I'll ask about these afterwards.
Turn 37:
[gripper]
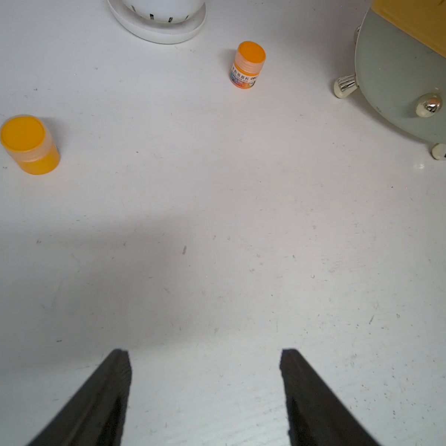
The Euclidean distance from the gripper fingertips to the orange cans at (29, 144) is 7.6 inches.
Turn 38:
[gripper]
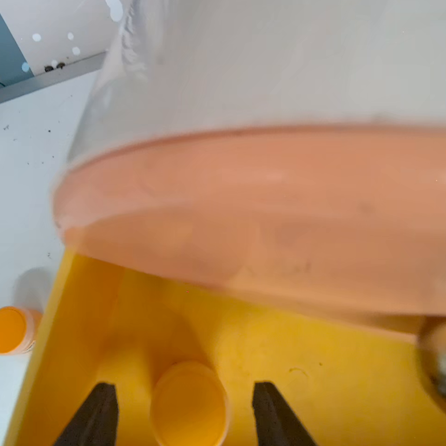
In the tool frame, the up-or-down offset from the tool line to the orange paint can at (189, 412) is 1.5 inches down.
